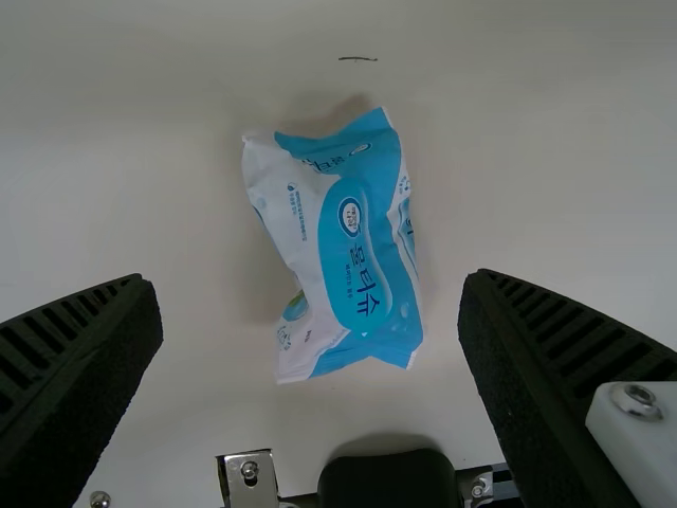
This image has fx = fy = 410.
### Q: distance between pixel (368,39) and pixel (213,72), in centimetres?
about 9.2 cm

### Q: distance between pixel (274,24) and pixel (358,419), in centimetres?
about 25.1 cm

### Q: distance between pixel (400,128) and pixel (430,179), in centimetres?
about 3.6 cm

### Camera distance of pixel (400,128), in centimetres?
about 24.7 cm

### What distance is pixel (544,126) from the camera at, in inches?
about 9.8 in

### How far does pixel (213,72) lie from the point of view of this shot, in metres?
about 0.237 m

